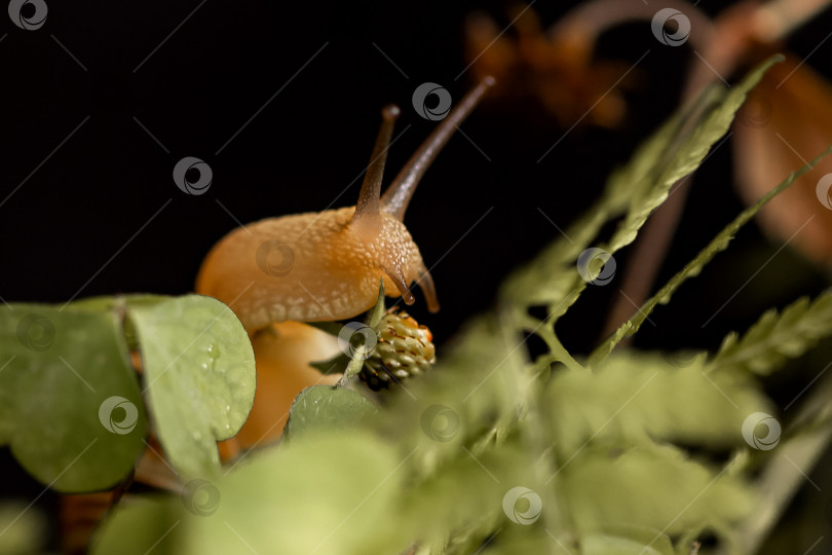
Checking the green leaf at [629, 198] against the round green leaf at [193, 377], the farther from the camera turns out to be the green leaf.
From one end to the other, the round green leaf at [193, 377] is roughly 15 millimeters.
